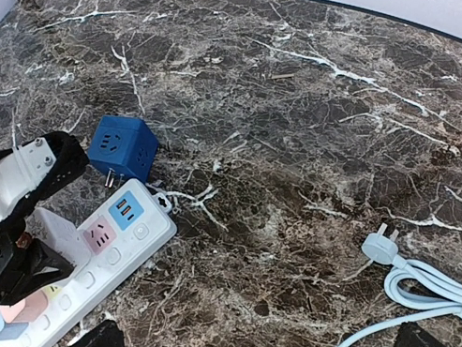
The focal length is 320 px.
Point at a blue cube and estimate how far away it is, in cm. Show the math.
Pixel: (123, 148)
Edge pixels: (115, 172), (133, 118)
Size in the image = √((133 - 115)² + (172 - 118)²) = 57 px
Physical size ≈ 6.3 cm
Distance = focal length × physical size / size in the image = 320 × 6.3 / 57 = 35.4 cm
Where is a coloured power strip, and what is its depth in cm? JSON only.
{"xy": [131, 225], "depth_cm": 32.5}
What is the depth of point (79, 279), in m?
0.305
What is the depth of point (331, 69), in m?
0.416
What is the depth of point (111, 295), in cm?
32.8
